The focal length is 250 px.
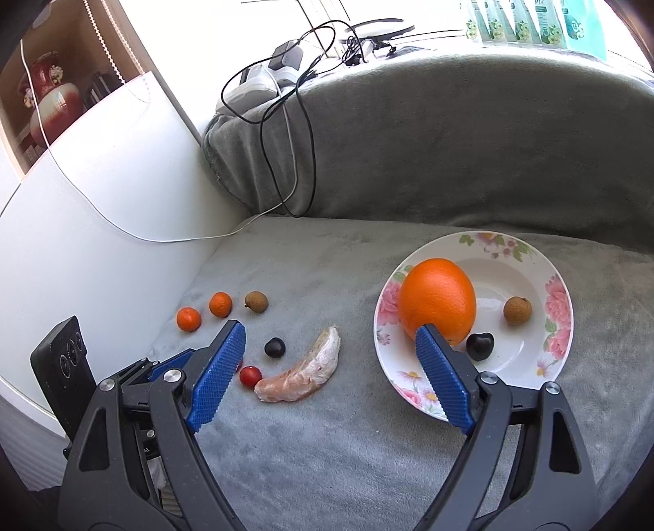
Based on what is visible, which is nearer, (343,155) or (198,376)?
(198,376)

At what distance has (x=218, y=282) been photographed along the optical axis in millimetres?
401

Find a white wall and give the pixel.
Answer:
(82, 228)

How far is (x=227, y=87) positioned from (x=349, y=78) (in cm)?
25.9

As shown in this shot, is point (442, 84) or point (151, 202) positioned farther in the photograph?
point (151, 202)

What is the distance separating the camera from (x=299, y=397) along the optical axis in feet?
0.698

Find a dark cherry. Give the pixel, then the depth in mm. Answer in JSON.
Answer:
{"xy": [479, 346], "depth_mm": 165}

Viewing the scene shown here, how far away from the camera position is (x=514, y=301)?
0.169 meters

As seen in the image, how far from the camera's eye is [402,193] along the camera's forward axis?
314mm

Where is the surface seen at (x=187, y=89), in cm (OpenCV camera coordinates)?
(-27.6, -33.0, 35.3)

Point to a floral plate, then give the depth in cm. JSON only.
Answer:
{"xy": [527, 369], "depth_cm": 13.5}

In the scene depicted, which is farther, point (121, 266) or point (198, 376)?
point (121, 266)

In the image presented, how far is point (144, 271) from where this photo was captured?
362 mm

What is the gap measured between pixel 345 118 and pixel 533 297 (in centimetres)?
27.2

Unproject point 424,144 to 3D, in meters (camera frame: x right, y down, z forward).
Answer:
(0.105, -0.124, 0.242)

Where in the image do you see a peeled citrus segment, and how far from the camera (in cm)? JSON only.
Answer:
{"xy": [304, 374], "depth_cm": 21.0}

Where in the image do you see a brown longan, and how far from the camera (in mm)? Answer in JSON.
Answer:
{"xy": [517, 311], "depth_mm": 163}

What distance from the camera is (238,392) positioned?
244 millimetres

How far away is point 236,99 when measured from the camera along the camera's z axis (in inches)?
12.85

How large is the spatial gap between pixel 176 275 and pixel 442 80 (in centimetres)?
50.5

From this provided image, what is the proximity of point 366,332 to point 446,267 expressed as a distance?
0.342 feet

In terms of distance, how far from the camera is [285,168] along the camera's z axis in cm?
37.4
